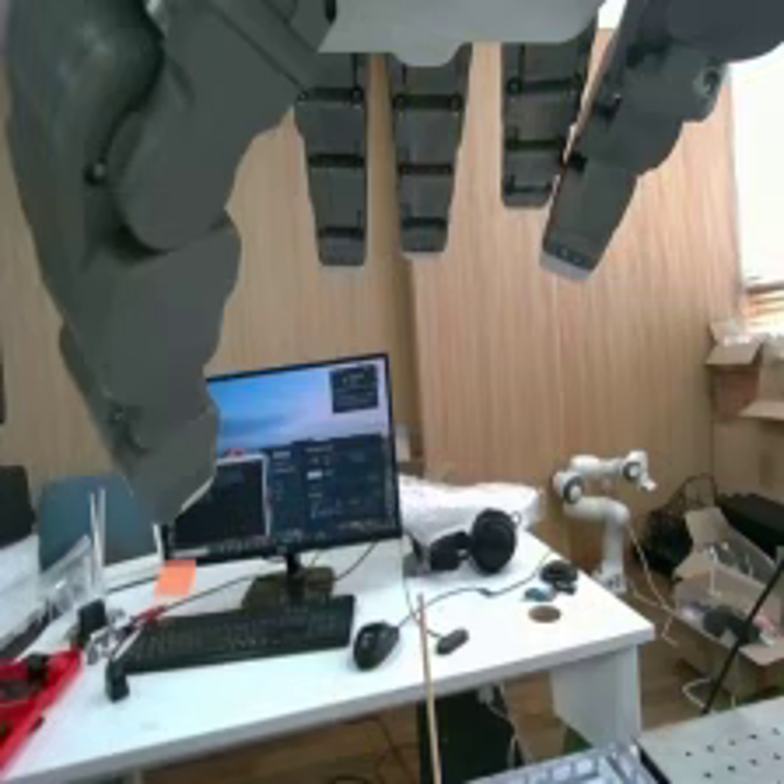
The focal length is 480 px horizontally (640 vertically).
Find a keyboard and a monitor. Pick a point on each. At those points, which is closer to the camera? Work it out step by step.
Keyboard: at (215, 638), depth ~ 92.3 cm
Monitor: at (306, 453), depth ~ 111.2 cm
Compare the depths: 92.3 < 111.2
Closer: keyboard
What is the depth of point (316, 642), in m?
0.881
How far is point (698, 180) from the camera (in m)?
2.978
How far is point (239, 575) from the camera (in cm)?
123.2
